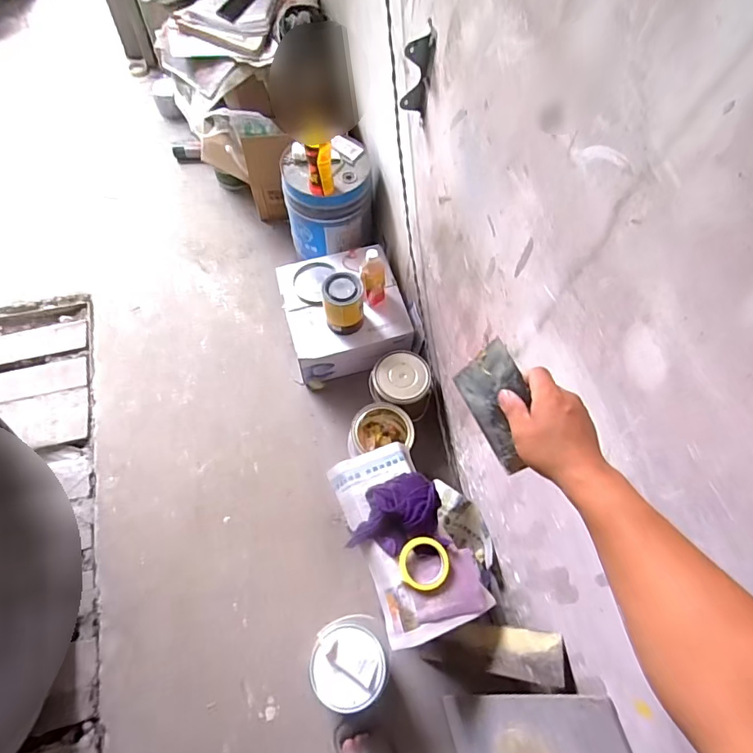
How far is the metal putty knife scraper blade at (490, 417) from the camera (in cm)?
50.9
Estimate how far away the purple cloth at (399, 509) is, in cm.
96.7
